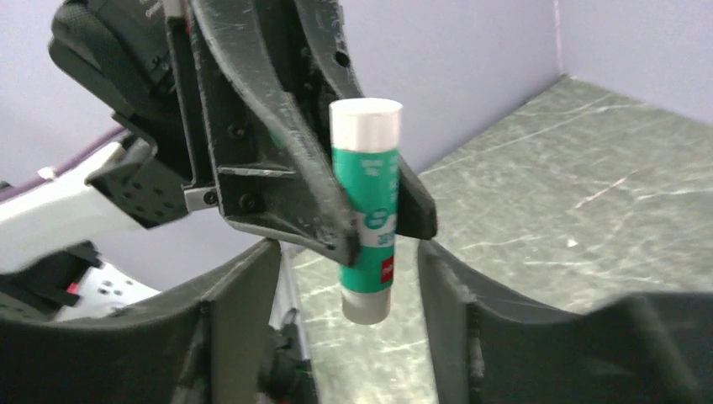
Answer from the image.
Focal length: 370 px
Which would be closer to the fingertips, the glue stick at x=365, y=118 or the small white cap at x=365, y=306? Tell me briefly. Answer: The small white cap, it's closer.
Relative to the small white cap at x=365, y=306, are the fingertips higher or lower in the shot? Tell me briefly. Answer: The fingertips are higher in the shot.
